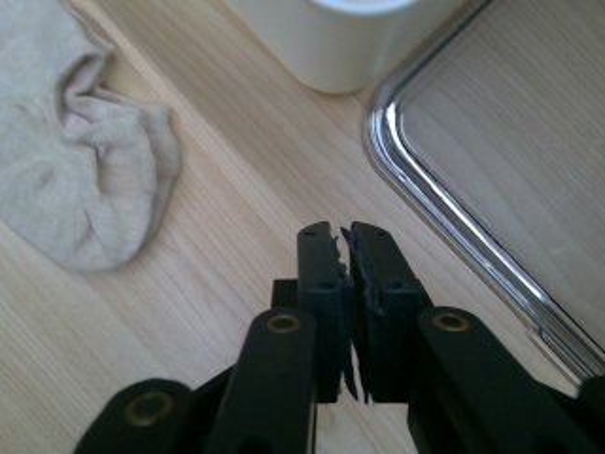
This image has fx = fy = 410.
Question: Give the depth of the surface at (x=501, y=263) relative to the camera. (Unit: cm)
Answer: Roughly 18.7 cm from the viewpoint.

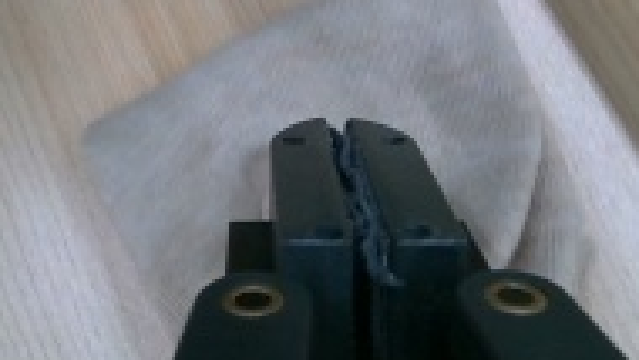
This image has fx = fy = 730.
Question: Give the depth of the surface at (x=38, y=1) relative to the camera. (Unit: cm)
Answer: Roughly 16.5 cm from the viewpoint.

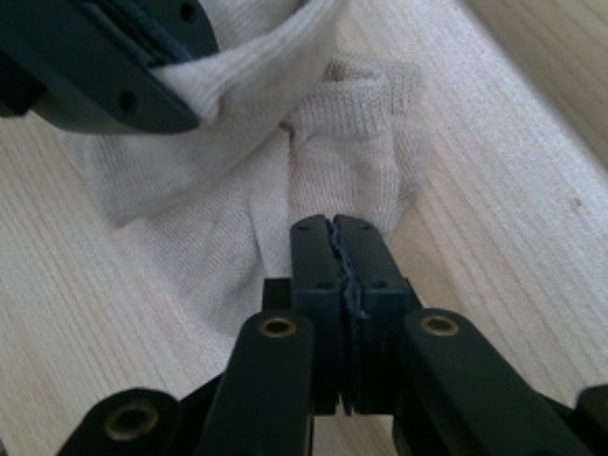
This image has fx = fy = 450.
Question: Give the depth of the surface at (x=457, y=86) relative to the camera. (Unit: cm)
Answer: Roughly 11.4 cm from the viewpoint.

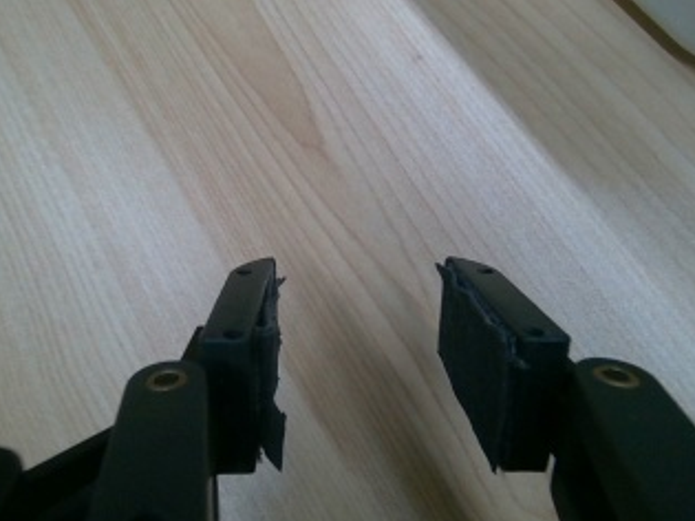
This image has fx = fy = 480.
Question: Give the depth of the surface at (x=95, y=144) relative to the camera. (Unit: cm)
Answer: Roughly 13.7 cm from the viewpoint.

